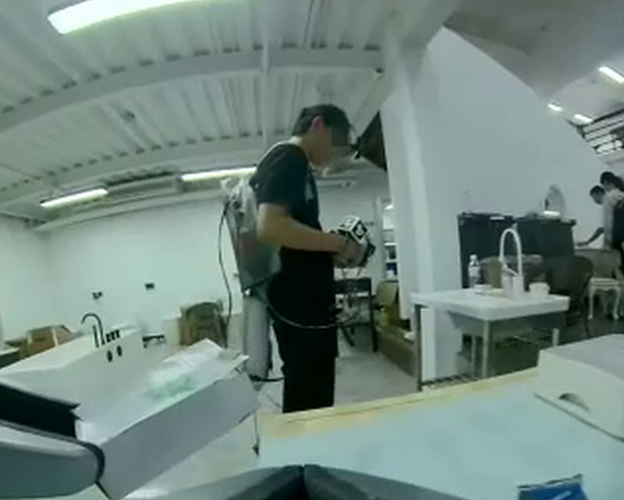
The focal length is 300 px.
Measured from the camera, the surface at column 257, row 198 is 3.3 ft away.
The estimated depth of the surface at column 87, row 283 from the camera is 15.2 ft.
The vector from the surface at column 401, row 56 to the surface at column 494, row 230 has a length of 4.9 ft.
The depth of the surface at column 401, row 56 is 6.8 ft.
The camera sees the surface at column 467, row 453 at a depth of 1.0 ft.
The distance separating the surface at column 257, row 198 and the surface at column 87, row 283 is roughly 17.5 ft.
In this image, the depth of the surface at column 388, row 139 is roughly 9.9 ft.
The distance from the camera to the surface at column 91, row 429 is 0.4 ft.
